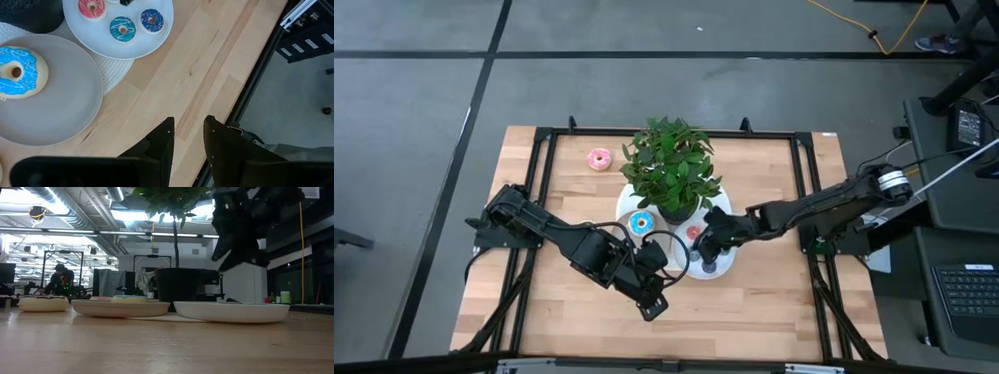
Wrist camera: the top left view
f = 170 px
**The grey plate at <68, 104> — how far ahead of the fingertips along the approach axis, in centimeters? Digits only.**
17.9

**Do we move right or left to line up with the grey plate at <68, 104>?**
left

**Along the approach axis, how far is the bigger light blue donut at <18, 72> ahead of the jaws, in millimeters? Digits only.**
166

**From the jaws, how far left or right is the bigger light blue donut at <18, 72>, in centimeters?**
left: 24.9

